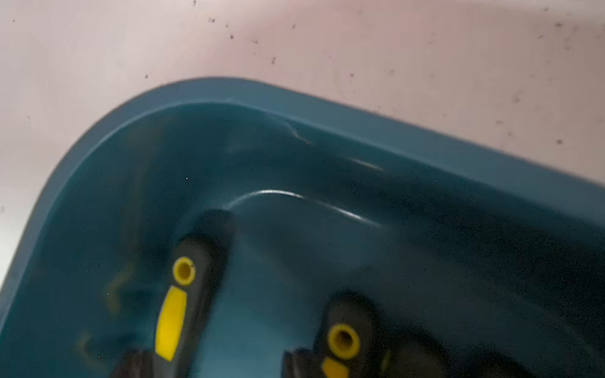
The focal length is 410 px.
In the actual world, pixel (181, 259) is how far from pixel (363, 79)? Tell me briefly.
The Euclidean distance from pixel (181, 259) to pixel (363, 79) measures 0.089 meters.

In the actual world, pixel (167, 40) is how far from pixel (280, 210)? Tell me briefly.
The Euclidean distance from pixel (167, 40) to pixel (280, 210) measures 0.084 meters.

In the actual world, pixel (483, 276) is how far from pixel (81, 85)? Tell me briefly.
The Euclidean distance from pixel (483, 276) to pixel (81, 85) measures 0.173 meters.

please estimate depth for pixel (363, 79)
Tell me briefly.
The distance from the camera to pixel (363, 79) is 0.146 meters.

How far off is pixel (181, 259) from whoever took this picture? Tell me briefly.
The depth of pixel (181, 259) is 0.146 meters.

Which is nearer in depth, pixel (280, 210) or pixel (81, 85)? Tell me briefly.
Comparing pixel (280, 210) and pixel (81, 85), the smaller distance from the camera belongs to pixel (280, 210).

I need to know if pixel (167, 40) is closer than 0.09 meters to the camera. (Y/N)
N

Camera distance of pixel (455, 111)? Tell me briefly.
The camera sees pixel (455, 111) at a depth of 0.140 meters.

